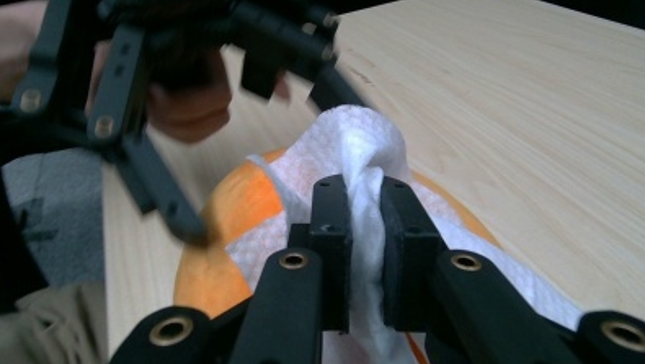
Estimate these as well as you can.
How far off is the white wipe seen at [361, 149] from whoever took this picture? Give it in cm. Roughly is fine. Approximately 11 centimetres
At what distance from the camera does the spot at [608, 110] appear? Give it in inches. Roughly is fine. Approximately 12 inches
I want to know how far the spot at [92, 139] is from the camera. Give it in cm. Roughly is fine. Approximately 11 centimetres
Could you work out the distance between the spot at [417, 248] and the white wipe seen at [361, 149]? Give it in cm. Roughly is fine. Approximately 5 centimetres
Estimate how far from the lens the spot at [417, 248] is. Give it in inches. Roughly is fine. Approximately 3 inches
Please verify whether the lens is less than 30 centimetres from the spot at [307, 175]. Yes
